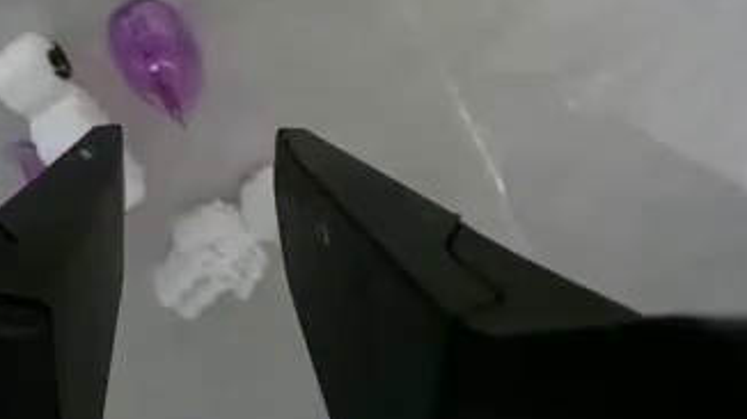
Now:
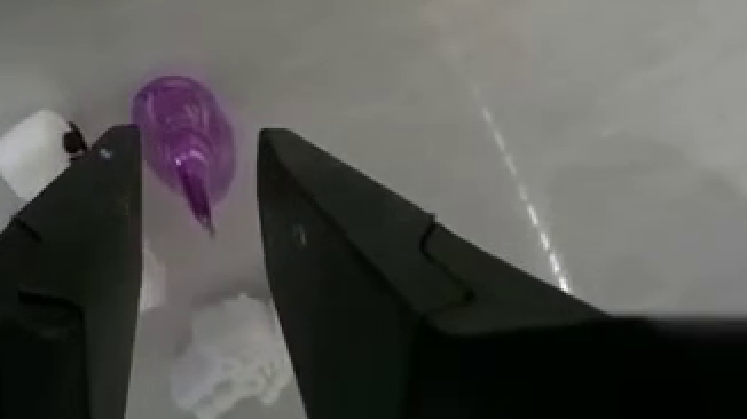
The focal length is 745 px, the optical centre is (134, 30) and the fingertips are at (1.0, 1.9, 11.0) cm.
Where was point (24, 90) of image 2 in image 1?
[8, 19]
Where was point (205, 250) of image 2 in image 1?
[179, 151]
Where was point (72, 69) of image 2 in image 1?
out of view
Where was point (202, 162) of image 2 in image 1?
[172, 69]
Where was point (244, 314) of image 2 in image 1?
[219, 218]
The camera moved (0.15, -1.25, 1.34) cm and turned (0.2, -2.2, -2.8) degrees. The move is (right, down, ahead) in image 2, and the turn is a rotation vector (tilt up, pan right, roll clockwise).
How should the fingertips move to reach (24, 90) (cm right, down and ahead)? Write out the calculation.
Same point in image 1: (8, 19)
Lens distortion: small
With the camera's turn undone = (8, 19) rotated by (-0.2, 2.2, 2.8) degrees = (38, 16)
Disparity in y = 16 - 90 = -74 px
Pixels from centre = 16 - 30 = -14 px
Depth = (focal length * move down - pixels from centre * move ahead) / disparity = (745 * (-1.25) - (-14) * 1.34) / (-74) = (-931.25 - (-18.76)) / (-74) = -912.49 / (-74) = 12.3 cm
Right of the camera = (x - centre x) * depth / focal length = (24 - 134) * 12.3 / 745 = -1.8 cm
Down from the camera = (y - centre y) * depth / focal length = (90 - 30) * 12.3 / 745 = 1.0 cm
Offset = (right, down, depth) - fingertips = (-1.8, 1.0, 12.3) - (1.0, 1.9, 11.0) = (-2.8, -0.9, 1.3) cm
Between the fingers? no
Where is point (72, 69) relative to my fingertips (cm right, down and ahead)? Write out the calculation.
Same point in image 1: out of view, so can't triangulate
Depth ~ 11.9 cm
Right of the camera = (x - centre x) * depth / focal length = (72 - 134) * 11.9 / 745 = -1.0 cm
Down from the camera = (y - centre y) * depth / focal length = (69 - 30) * 11.9 / 745 = 0.6 cm
Offset = (right, down, depth) - fingertips = (-1.0, 0.6, 11.9) - (1.0, 1.9, 11.0) = (-2.0, -1.3, 0.9) cm
Between the fingers? maybe
